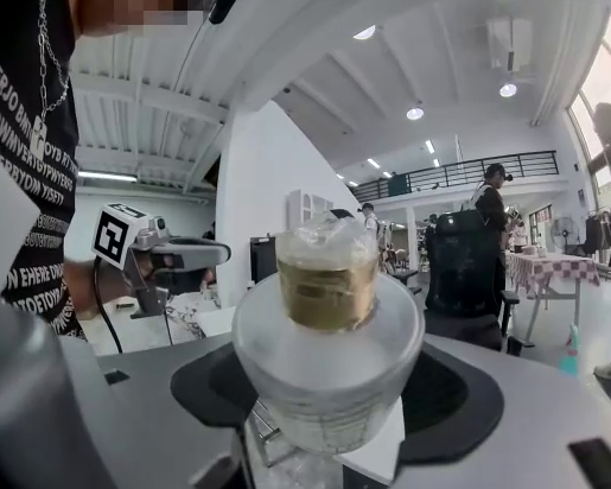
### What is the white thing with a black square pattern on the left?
It is a fiducial marker attached to a hand-held device.

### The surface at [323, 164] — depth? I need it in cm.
382 centimetres

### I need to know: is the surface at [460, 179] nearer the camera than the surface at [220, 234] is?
no

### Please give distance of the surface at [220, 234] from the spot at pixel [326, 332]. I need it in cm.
167 centimetres

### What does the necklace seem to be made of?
Silver-coloured metal

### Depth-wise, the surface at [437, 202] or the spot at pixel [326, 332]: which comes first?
the spot at pixel [326, 332]

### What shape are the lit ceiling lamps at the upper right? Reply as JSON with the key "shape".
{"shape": "round"}

